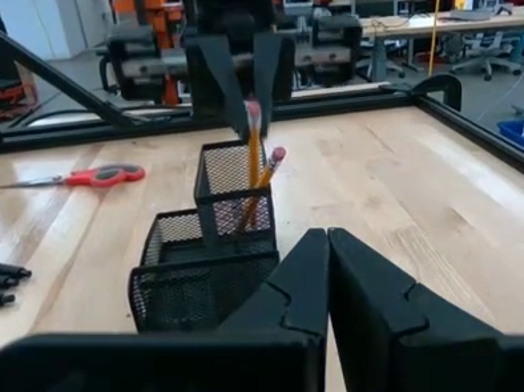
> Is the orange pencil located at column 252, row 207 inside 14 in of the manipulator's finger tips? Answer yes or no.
yes
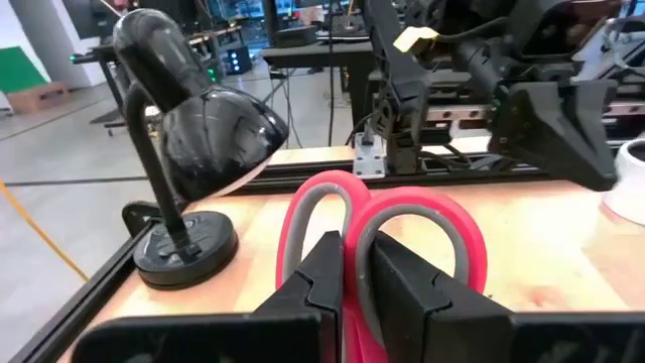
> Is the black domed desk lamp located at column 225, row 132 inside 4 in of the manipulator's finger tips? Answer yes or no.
no
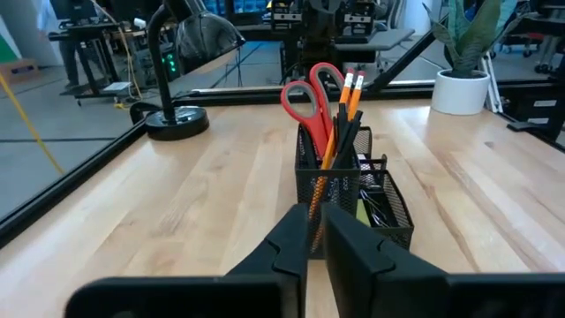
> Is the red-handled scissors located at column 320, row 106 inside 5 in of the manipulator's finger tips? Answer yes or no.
no
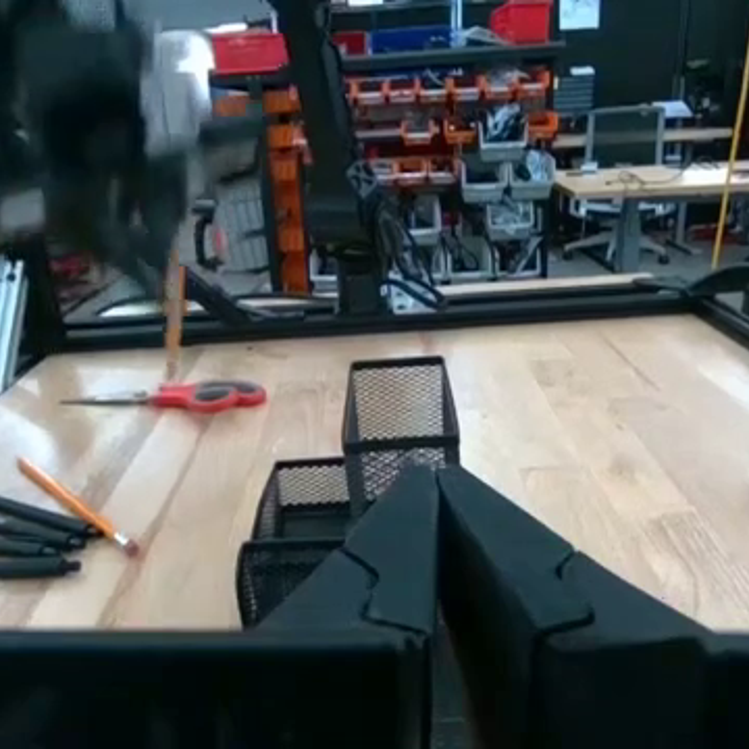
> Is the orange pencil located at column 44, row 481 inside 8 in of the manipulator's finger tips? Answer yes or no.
no
